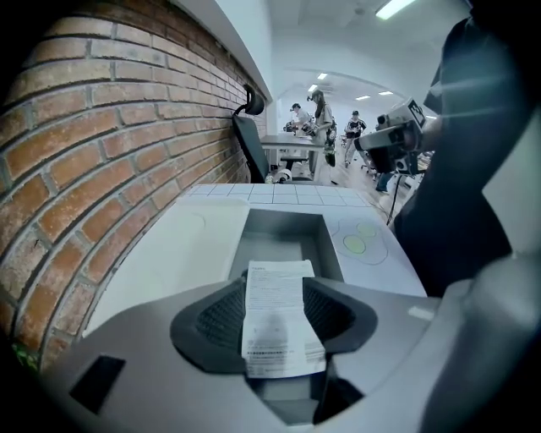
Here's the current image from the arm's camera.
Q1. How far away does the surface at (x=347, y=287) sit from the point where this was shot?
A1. 0.065 m

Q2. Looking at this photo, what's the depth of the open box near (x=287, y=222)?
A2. 0.225 m

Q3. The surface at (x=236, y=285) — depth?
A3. 0.085 m

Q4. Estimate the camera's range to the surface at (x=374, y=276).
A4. 0.170 m

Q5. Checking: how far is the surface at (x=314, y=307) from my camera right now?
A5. 0.075 m

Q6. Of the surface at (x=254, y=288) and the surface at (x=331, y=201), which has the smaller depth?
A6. the surface at (x=254, y=288)

